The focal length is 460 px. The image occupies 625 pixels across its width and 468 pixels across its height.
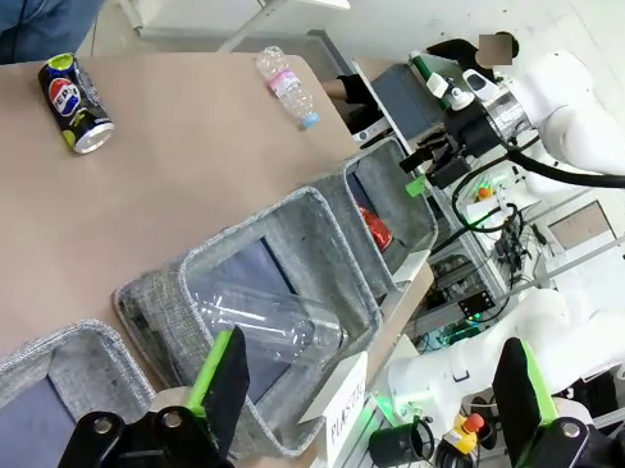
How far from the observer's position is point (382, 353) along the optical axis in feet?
2.46

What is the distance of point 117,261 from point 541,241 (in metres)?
2.70

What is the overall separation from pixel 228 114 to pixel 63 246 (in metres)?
0.38

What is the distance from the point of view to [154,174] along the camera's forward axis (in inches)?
21.98

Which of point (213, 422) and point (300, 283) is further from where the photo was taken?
point (300, 283)

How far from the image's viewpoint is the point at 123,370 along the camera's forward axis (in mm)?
329

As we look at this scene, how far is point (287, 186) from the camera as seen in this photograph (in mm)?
759

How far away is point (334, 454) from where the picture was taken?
0.51 metres

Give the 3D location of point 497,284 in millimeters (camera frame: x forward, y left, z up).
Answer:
(1937, -817, -226)

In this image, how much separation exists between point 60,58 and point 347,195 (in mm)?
431

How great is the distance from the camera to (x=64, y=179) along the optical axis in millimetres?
456

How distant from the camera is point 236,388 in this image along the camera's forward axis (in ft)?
0.43

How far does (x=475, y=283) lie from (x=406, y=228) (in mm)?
1236

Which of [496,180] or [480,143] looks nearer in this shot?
[480,143]

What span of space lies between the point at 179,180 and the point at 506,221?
1792mm

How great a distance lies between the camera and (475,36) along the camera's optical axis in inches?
124.27

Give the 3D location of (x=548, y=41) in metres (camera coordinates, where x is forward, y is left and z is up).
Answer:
(2.888, -1.710, 1.420)

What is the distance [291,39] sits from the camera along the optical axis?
335.5 cm

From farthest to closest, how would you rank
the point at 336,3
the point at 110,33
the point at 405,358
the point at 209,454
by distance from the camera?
the point at 110,33, the point at 336,3, the point at 405,358, the point at 209,454

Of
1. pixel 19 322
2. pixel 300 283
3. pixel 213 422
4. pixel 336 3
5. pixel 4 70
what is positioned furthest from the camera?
pixel 336 3

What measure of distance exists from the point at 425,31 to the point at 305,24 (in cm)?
94.5

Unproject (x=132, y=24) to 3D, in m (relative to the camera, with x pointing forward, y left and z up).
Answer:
(2.093, 0.935, 1.062)

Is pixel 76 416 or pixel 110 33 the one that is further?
pixel 110 33
